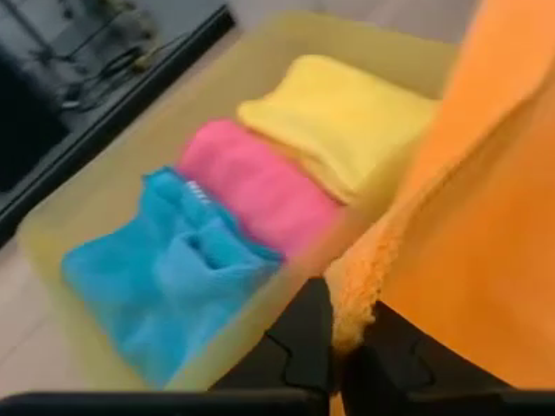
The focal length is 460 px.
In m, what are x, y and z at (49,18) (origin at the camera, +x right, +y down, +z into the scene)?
(-1.546, -1.285, 3.142)

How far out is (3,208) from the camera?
42.3cm

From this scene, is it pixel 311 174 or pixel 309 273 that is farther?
pixel 311 174

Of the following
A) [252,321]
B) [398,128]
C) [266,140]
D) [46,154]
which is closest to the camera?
[252,321]

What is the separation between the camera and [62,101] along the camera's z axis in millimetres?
2790

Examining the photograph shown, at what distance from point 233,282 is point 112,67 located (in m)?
3.011

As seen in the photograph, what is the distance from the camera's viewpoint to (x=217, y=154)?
0.997 feet

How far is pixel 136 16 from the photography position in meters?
3.187

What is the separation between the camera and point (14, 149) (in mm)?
2267

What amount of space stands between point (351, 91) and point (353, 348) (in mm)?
246

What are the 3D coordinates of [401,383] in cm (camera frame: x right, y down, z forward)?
(1.7, 2.3, 5.9)

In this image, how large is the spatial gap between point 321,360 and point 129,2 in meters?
3.705

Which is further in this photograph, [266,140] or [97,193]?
[97,193]

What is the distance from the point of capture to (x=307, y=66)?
0.331 metres

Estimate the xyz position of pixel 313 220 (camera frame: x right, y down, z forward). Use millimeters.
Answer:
(19, 7, 244)

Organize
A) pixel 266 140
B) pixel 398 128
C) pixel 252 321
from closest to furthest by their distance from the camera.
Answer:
1. pixel 252 321
2. pixel 398 128
3. pixel 266 140

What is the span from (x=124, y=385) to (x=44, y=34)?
3459 mm

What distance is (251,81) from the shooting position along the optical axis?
35.3 centimetres

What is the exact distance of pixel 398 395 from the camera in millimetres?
58

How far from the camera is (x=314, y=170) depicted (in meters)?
0.266

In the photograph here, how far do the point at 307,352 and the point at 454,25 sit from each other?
37.4 cm

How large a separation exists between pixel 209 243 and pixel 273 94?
0.136m

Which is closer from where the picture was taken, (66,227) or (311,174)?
(311,174)
